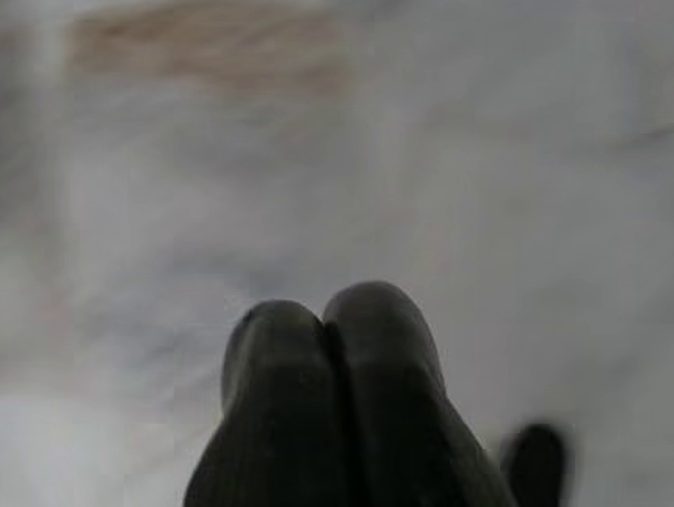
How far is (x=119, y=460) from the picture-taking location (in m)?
0.585

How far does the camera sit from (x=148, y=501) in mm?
586

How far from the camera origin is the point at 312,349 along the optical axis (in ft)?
0.244

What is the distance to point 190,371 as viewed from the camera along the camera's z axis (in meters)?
0.606

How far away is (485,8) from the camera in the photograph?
80.3cm

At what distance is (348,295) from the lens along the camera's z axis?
94 millimetres

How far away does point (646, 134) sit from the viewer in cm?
80.9

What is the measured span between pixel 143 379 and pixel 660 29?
0.743 m

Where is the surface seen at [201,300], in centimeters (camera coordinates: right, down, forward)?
(-13.4, 4.7, 61.7)

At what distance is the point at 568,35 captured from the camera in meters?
0.815

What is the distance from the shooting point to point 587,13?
823 millimetres

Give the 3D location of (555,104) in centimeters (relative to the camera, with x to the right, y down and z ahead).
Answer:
(26.0, -17.7, 79.8)

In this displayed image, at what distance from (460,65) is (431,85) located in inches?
1.81

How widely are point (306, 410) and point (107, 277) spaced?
58.9cm

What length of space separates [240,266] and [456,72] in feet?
1.181

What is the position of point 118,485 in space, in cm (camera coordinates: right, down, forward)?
(-21.0, 22.4, 58.2)

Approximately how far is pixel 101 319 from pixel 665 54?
0.737 metres

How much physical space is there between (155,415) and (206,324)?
101 millimetres
